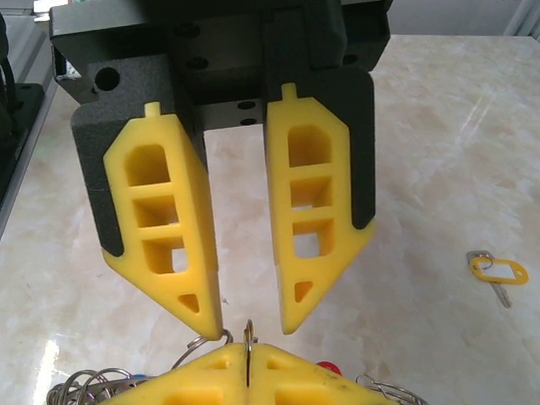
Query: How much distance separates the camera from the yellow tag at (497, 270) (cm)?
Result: Close to 32.1 centimetres.
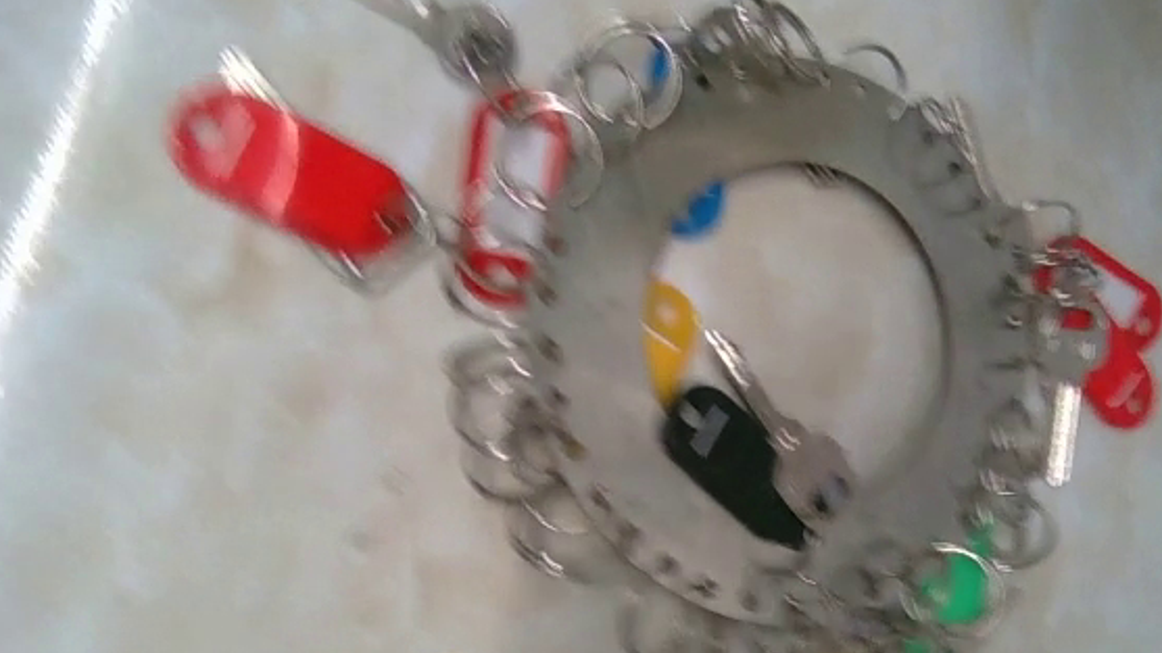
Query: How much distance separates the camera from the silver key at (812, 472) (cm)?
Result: Close to 20.2 centimetres.
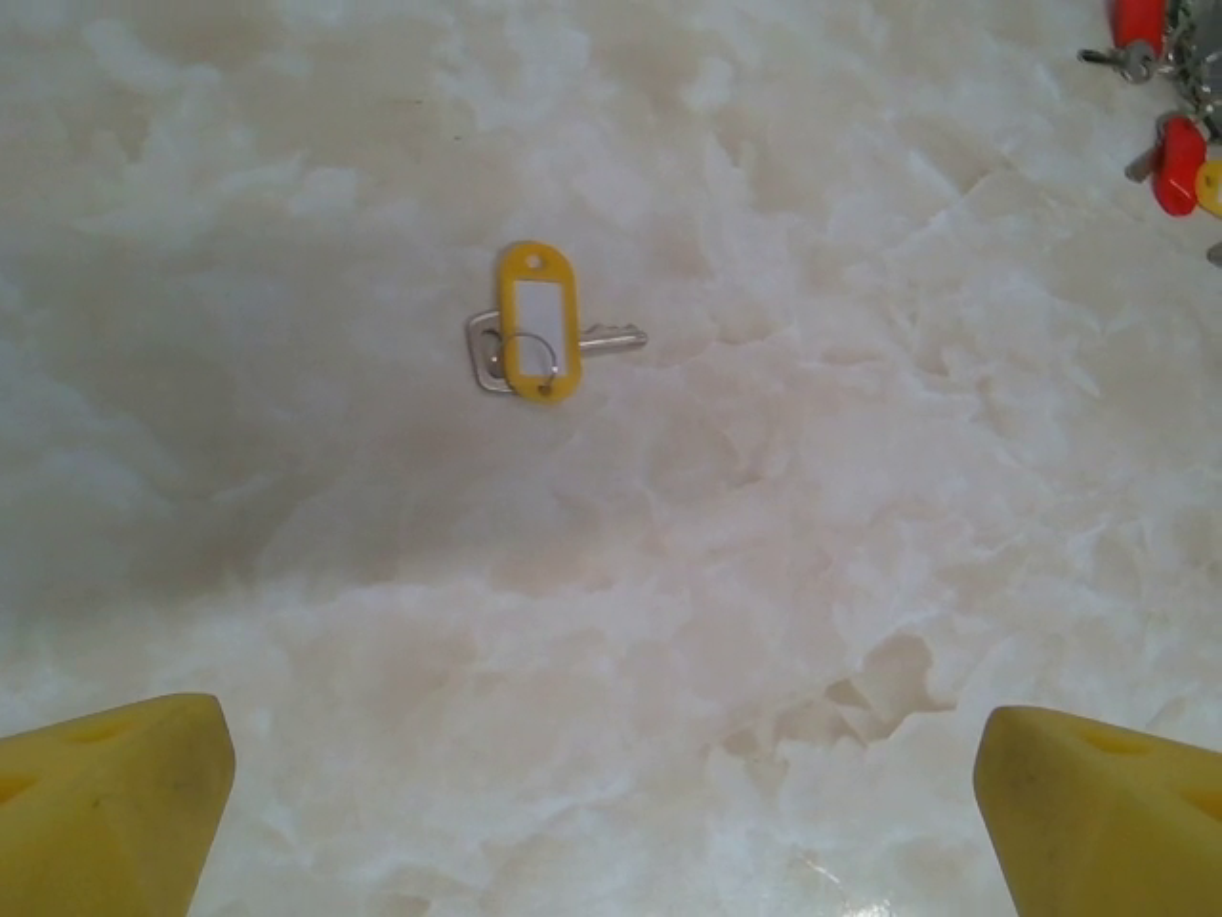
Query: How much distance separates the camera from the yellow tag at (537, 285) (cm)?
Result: Close to 21.8 centimetres.
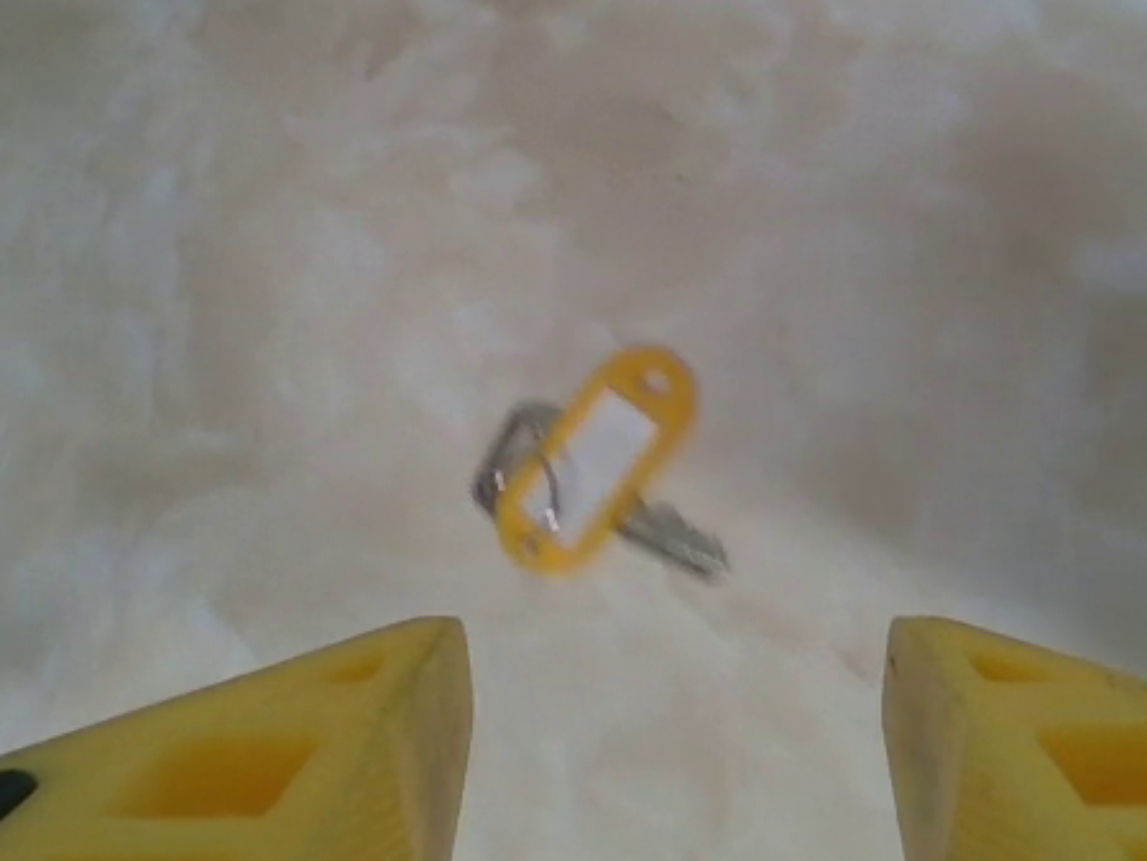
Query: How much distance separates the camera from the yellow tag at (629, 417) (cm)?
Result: Close to 19.8 centimetres.
